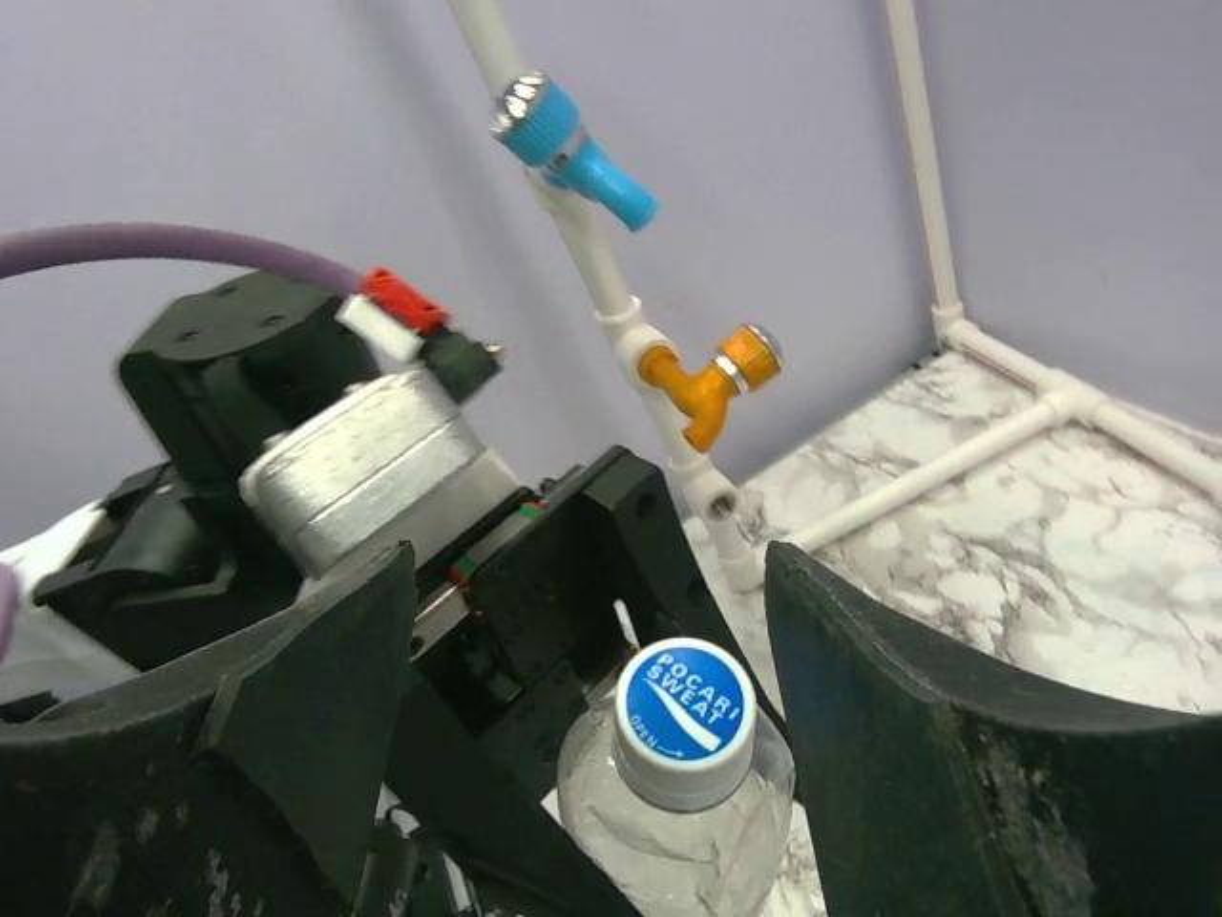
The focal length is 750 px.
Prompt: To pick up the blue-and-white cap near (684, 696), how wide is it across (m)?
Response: About 0.03 meters

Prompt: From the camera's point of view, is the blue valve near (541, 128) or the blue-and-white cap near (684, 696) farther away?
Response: The blue valve

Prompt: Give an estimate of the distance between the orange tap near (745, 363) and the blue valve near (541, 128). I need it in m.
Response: About 0.19 meters

